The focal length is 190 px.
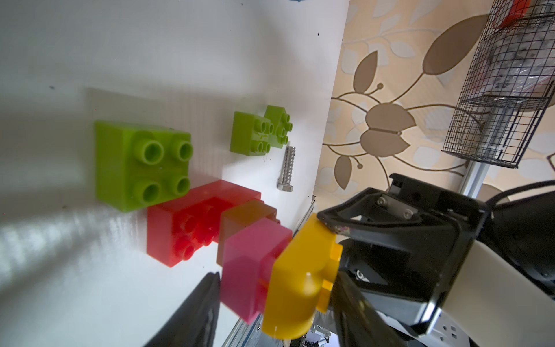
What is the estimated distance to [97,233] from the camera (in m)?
0.09

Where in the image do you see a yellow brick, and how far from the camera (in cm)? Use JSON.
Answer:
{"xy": [300, 276], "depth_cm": 7.7}

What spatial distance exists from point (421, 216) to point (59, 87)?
0.19 m

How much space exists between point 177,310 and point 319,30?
372 mm

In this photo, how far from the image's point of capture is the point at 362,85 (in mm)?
591

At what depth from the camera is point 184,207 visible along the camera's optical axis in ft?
0.34

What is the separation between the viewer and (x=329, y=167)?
68.4 cm

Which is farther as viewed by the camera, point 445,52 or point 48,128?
point 445,52

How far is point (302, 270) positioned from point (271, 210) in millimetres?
49

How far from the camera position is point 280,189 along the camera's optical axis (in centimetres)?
29.1

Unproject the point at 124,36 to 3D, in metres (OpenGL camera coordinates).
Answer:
(-0.061, 0.052, -0.078)

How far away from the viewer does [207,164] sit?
141mm

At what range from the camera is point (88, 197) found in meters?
0.08

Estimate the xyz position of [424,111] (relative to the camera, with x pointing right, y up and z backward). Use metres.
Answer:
(0.414, 0.164, -0.544)

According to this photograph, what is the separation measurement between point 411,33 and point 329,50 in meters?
0.30

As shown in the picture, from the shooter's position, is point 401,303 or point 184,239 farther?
point 401,303

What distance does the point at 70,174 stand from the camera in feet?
0.24

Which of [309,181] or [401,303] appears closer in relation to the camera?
[401,303]
